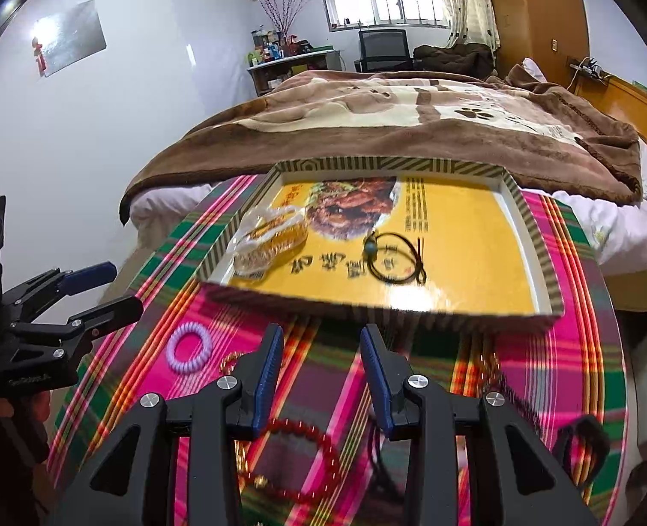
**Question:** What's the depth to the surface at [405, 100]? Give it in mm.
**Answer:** 775

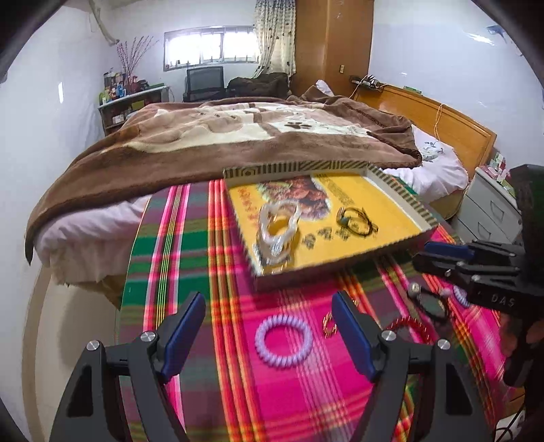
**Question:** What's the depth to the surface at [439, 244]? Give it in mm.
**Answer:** 160

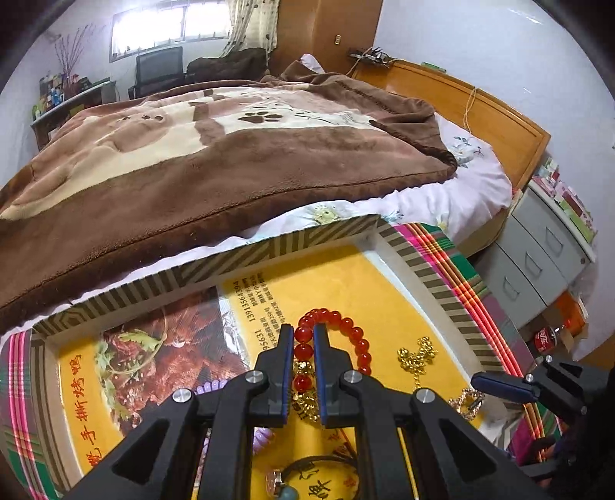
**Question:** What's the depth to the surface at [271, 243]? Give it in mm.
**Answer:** 174

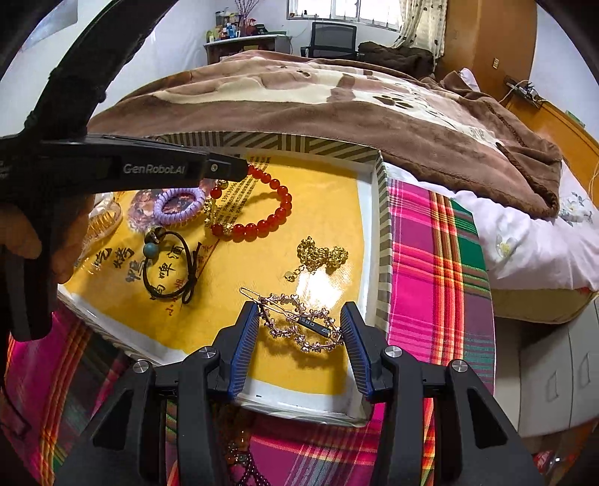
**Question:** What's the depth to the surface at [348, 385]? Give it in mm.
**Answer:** 115

